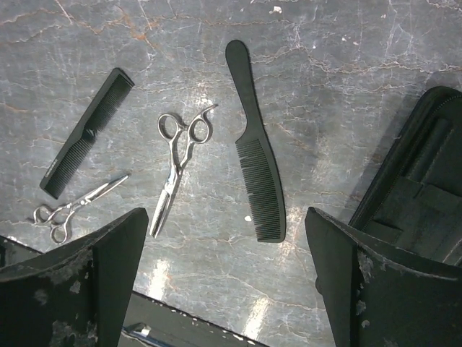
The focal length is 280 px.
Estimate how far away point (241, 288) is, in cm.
32.9
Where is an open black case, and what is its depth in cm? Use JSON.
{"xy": [419, 188], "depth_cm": 24.9}
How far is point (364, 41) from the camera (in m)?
0.243
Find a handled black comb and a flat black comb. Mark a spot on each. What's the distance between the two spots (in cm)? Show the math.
Handled black comb: pixel (254, 144), depth ≈ 28.3 cm
Flat black comb: pixel (87, 133), depth ≈ 31.8 cm
Difference in the image plane ≈ 18.6 cm
Depth difference = 31.8 − 28.3 = 3.5 cm
Distance = √(difference in the image plane² + depth difference²) = √(18.6² + 3.5²) = 18.9 cm
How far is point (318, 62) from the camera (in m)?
0.255
